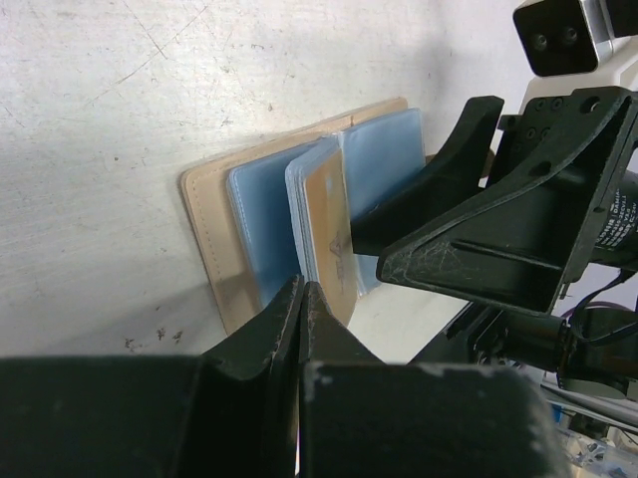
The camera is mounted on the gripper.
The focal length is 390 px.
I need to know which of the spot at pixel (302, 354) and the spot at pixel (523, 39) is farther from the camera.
spot at pixel (523, 39)
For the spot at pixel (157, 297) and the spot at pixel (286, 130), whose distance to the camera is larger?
spot at pixel (286, 130)
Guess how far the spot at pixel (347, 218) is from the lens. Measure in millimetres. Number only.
203
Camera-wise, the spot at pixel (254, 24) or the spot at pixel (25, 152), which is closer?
spot at pixel (25, 152)
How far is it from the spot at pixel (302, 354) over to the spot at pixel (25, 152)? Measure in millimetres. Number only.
95
